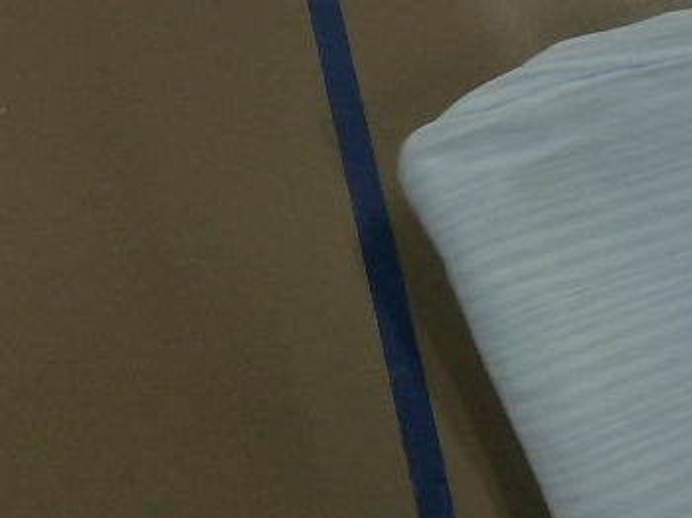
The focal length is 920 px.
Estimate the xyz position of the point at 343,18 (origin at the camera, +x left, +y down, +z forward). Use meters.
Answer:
(0.001, -0.077, 0.293)

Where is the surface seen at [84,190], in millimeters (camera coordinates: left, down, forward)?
(78, -21, 281)

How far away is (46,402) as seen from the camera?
10.51 inches

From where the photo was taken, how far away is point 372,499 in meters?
0.259

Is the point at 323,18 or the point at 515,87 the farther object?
the point at 323,18

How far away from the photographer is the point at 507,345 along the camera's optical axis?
0.260m

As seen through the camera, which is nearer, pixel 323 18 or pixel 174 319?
pixel 174 319

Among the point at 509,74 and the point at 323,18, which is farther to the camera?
the point at 323,18

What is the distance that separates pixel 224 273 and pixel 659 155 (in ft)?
0.447

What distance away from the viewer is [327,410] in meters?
0.265

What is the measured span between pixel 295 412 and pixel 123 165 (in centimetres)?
9.1

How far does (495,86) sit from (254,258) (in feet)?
0.287

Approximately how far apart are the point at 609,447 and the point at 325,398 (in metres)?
0.082

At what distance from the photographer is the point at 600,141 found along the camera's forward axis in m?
0.269

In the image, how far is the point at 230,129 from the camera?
285mm

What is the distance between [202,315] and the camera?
27.2 centimetres

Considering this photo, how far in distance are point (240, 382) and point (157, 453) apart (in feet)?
0.096

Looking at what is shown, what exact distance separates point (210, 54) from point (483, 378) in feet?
0.430

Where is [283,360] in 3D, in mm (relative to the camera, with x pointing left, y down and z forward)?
(18, 29, 268)

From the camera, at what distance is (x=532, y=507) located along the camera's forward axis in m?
0.258

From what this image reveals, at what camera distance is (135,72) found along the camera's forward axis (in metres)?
0.290
